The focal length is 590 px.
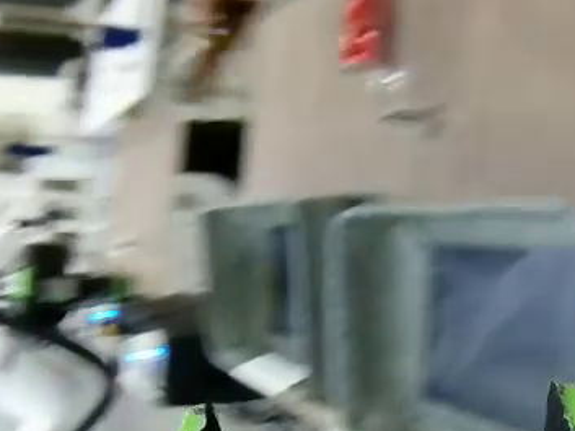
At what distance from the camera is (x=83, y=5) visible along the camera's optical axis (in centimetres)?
493.2

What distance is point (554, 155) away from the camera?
457 millimetres

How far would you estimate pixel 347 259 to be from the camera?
21.95 inches

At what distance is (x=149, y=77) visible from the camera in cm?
174.1

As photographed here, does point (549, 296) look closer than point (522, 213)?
No

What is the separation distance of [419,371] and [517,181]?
220 mm

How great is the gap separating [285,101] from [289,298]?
300 millimetres

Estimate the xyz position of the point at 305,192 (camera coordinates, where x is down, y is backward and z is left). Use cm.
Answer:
(-3.2, -82.8, -2.4)

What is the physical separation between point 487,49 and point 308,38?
372 millimetres

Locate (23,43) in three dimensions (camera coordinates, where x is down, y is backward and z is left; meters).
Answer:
(-1.547, -4.807, 2.358)

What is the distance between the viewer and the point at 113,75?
215.7cm

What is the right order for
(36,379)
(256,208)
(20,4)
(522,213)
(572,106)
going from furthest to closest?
(20,4)
(256,208)
(36,379)
(572,106)
(522,213)

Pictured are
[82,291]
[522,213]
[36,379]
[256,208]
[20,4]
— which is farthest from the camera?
[20,4]

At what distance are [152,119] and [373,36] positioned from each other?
1.72 metres

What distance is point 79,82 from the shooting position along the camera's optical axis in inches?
196.49

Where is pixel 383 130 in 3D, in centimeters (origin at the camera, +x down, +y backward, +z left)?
(-9.8, -67.5, -10.9)

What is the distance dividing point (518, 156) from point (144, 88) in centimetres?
146.3

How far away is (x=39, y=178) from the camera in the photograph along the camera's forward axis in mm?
4920

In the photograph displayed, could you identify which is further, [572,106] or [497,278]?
[497,278]

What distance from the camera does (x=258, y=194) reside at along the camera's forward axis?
966 millimetres

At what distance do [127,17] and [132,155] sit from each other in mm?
608

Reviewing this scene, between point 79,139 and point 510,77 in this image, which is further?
point 79,139

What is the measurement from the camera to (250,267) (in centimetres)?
85.9
